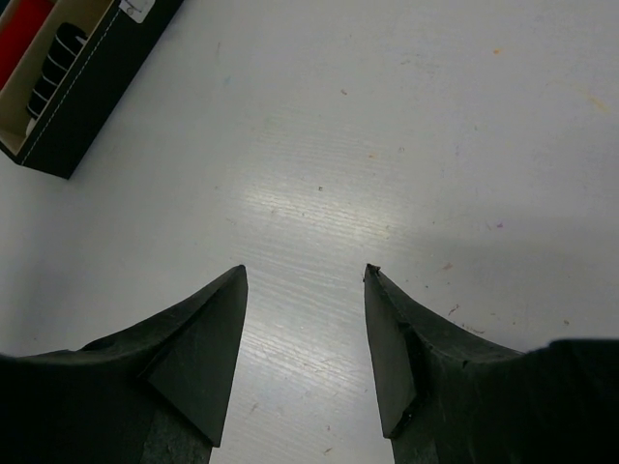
(1) Report the point-to-point distance between point column 582, row 38 and point column 338, row 301.
[A] 23 centimeters
[B] 49 centimeters
[C] 11 centimeters
[D] 101 centimeters
Solution: [A] 23 centimeters
(2) please estimate depth for point column 326, row 256
[A] 48 centimeters
[B] 27 centimeters
Solution: [B] 27 centimeters
(3) Which object has the greater depth, point column 185, row 362 or point column 288, row 131?
[A] point column 288, row 131
[B] point column 185, row 362
Solution: [A] point column 288, row 131
(4) how far away is point column 338, row 301 from the camera in this shot
[A] 18 centimeters
[B] 38 centimeters
[C] 26 centimeters
[D] 56 centimeters
Solution: [C] 26 centimeters
(5) Could you estimate how far point column 23, row 105 is from the camera?
[A] 19 centimeters
[B] 34 centimeters
[C] 113 centimeters
[D] 62 centimeters
Solution: [B] 34 centimeters
(6) Need to know the nearer one: point column 216, row 118 or point column 582, row 38.
[A] point column 216, row 118
[B] point column 582, row 38
Solution: [B] point column 582, row 38
